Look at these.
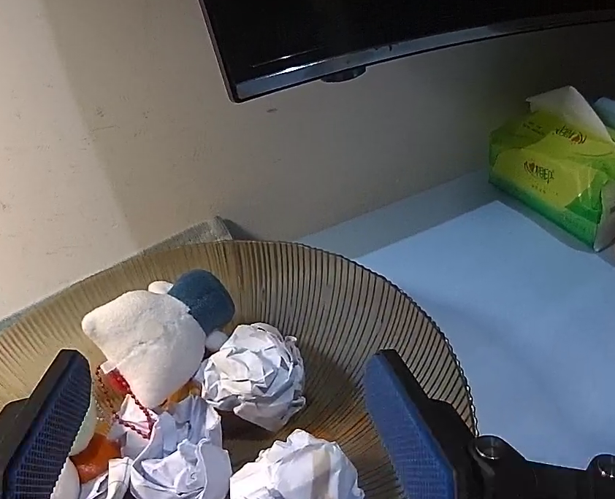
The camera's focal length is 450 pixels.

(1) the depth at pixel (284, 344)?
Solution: About 8.4in.
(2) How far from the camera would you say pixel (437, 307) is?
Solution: About 11.7in.
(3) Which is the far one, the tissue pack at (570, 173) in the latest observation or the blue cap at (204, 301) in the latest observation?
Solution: The tissue pack.
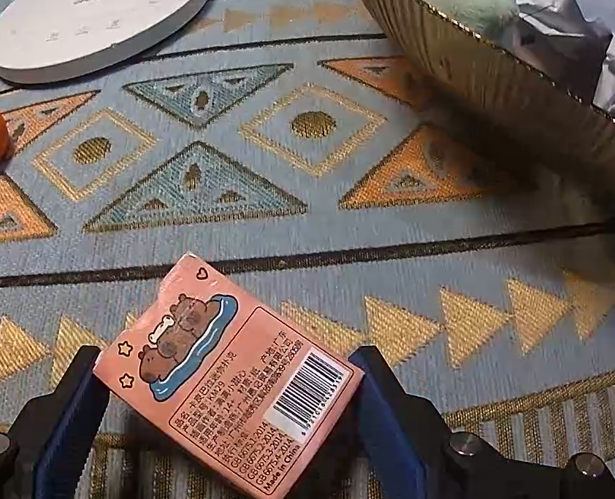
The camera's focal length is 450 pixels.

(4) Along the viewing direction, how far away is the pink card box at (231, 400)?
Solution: About 3.8in.
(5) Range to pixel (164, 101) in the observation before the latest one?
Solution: About 11.5in.
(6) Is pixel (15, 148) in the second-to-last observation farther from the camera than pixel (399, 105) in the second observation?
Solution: Yep.
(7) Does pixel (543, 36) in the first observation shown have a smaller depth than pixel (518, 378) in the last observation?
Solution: Nope.
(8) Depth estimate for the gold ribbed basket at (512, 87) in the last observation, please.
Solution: About 4.4in.
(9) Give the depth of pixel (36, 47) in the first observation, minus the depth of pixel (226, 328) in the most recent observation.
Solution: 5.3in.
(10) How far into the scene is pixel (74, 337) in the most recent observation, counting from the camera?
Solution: About 5.5in.
